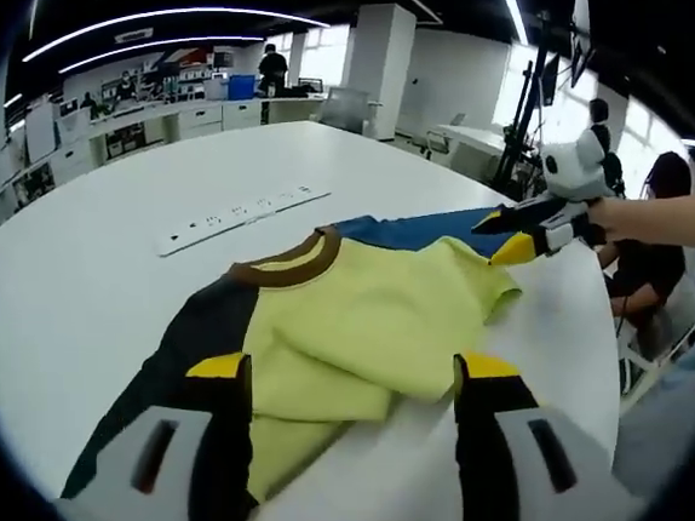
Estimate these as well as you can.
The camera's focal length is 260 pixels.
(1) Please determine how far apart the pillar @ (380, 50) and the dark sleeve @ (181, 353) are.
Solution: 443.0 cm.
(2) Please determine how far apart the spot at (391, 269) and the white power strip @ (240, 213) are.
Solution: 22.2 cm.
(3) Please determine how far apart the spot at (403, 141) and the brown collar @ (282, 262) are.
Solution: 463.2 cm.
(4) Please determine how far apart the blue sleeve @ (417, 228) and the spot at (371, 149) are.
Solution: 43.4 cm.
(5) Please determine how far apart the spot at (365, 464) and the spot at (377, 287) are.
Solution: 16.8 cm.
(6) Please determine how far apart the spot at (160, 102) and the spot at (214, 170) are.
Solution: 504.0 cm.
